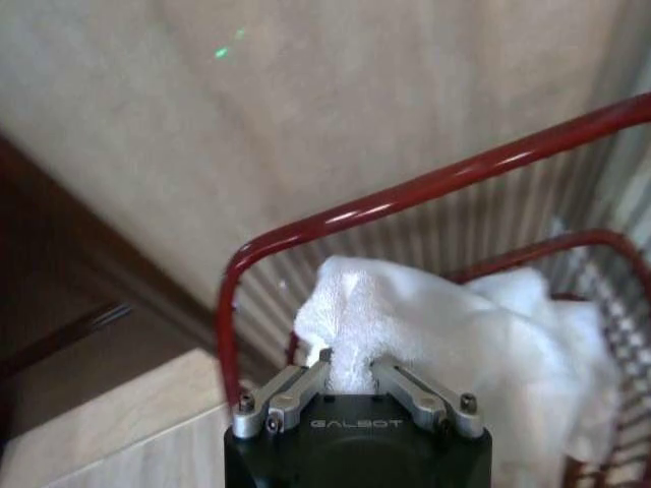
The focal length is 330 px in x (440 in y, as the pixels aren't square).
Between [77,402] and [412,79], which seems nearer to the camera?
[412,79]

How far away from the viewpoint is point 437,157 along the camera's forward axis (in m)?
0.34

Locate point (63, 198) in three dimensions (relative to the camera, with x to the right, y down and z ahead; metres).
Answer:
(-0.217, -0.032, 0.271)

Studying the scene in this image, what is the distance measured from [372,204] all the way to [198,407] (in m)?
0.61

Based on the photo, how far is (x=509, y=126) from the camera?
337 mm

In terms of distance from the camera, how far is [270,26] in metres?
0.23

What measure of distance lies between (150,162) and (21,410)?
0.76m

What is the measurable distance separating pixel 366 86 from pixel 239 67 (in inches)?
3.97

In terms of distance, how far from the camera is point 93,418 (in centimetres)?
77.9

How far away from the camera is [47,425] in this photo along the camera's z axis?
79.8 centimetres

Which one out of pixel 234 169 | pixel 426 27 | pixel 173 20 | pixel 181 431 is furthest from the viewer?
pixel 181 431

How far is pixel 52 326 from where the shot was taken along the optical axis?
1.837 feet

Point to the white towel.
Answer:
(458, 347)

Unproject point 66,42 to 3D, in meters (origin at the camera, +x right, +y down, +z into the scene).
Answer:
(-0.162, -0.097, 0.205)

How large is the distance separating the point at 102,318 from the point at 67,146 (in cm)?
41.2

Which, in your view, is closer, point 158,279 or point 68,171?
point 68,171

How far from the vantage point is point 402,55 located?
0.858 feet

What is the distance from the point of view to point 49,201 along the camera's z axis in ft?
0.87
